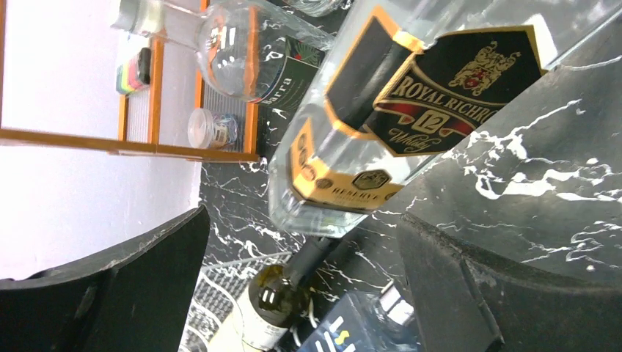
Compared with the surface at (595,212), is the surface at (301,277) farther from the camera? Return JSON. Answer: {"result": true}
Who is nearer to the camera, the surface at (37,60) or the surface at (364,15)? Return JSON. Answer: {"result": "surface at (364,15)"}
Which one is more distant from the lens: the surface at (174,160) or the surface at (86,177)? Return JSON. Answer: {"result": "surface at (174,160)"}
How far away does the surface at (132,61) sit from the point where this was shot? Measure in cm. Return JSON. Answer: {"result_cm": 39}
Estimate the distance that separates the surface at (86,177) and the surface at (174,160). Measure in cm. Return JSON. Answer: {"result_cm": 14}
